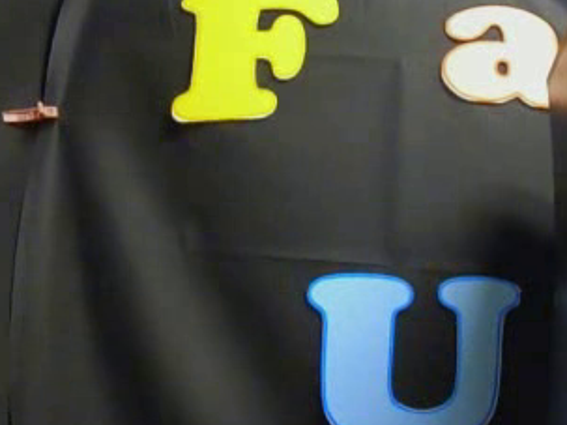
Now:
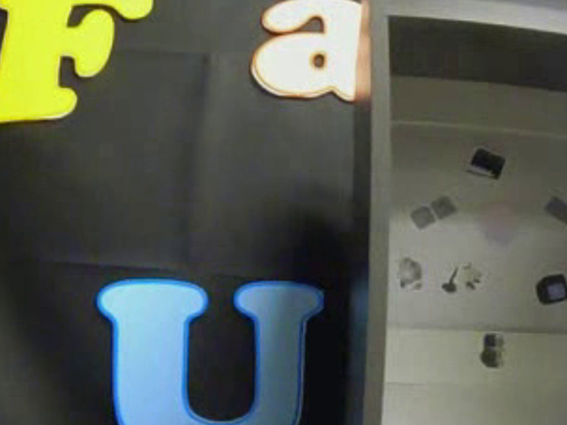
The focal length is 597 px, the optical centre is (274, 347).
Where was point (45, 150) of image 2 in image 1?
[247, 148]
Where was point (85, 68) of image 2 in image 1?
[281, 70]
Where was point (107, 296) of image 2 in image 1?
[316, 289]
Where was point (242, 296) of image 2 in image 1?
[444, 290]
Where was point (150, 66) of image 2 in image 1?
[346, 70]
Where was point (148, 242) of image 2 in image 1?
[354, 238]
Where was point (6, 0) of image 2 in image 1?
[191, 3]
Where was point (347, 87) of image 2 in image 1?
[536, 94]
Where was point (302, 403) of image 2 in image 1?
[499, 392]
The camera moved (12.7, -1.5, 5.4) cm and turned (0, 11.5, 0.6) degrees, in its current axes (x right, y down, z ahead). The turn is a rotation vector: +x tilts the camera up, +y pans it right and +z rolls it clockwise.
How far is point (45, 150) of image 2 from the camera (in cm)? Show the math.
In image 1: (247, 148)
Lens distortion: too large to triangulate
Depth ≈ 82.6 cm
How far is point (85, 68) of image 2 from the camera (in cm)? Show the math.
In image 1: (281, 70)
Lens distortion: too large to triangulate
Depth ≈ 82.4 cm
